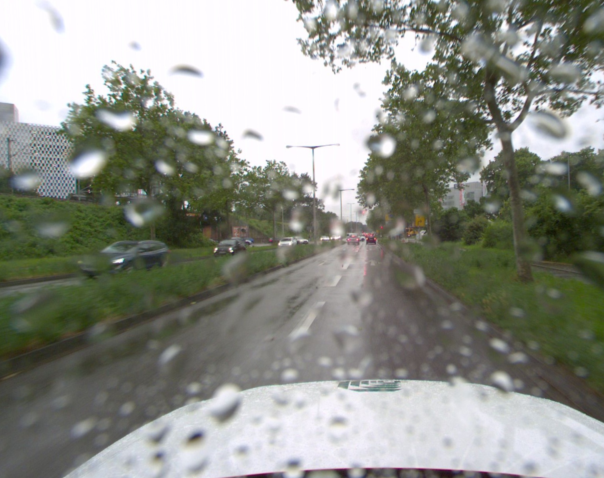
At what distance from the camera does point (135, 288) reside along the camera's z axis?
7890 millimetres

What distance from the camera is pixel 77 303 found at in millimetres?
6554

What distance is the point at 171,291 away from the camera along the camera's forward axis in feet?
30.2

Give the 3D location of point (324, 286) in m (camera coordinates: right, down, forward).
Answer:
(0.74, 1.40, 11.50)

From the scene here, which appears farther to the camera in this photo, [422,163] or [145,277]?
[422,163]

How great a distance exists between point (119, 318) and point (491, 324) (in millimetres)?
6284

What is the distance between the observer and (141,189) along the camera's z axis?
26313 millimetres

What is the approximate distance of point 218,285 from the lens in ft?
37.7

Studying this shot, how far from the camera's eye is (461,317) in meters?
6.79

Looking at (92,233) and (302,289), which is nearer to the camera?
(302,289)

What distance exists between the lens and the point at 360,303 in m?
8.57

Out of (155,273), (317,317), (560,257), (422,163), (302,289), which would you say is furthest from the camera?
(422,163)

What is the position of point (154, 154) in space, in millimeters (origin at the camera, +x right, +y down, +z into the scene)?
(-8121, -4783, 23616)

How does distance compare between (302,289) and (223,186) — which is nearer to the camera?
(302,289)

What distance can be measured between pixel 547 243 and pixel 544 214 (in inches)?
66.8

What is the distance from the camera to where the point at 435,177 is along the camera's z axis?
20.6m

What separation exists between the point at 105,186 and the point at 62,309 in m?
23.6

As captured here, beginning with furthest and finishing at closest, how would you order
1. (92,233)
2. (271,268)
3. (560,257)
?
(92,233) > (560,257) > (271,268)

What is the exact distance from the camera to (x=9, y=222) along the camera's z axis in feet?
115

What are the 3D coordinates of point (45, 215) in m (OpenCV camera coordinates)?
(-22.70, -2.10, 39.22)

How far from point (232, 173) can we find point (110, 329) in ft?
111

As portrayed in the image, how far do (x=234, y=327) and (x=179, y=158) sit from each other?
63.8 feet

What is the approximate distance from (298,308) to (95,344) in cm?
354
